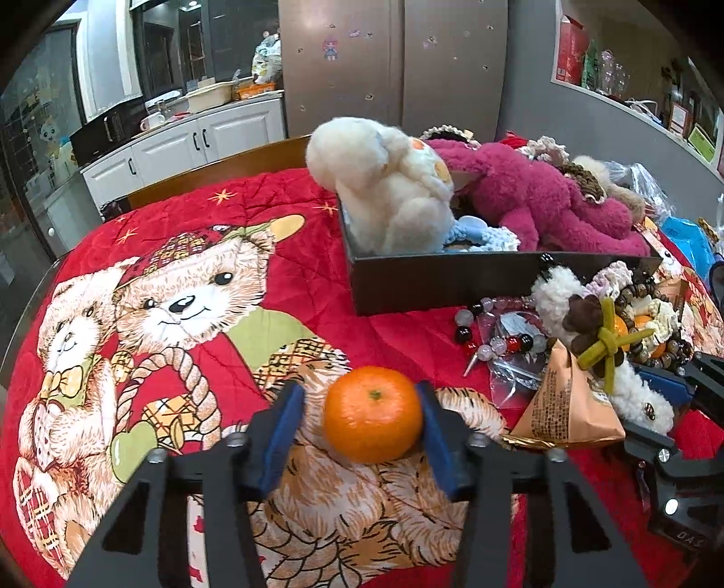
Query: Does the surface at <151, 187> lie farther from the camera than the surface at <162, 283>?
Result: yes
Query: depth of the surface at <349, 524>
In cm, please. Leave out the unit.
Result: 8.5
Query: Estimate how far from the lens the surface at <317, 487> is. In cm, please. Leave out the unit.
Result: 9.5
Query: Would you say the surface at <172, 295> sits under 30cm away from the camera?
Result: yes
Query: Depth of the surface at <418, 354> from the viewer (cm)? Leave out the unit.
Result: 13.6
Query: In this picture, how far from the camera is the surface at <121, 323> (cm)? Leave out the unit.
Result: 14.8
